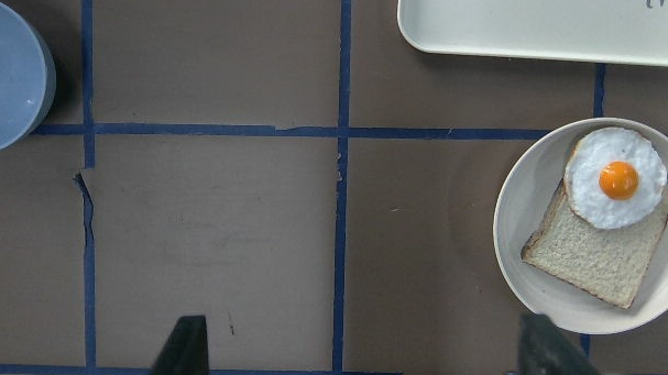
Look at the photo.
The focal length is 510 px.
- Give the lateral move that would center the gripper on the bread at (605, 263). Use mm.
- 249 millimetres right, more or less.
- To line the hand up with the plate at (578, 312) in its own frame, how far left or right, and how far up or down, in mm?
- To line the gripper up with the plate at (578, 312) in its own frame, it should move 228 millimetres right and 135 millimetres down.
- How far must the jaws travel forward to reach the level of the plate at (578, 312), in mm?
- 304 millimetres ahead.
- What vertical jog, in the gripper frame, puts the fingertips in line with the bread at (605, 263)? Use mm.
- For the arm to point straight at the bread at (605, 263), its up/down shift in gripper coordinates is 86 millimetres down.
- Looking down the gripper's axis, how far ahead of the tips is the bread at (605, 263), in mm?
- The bread at (605, 263): 303 millimetres.
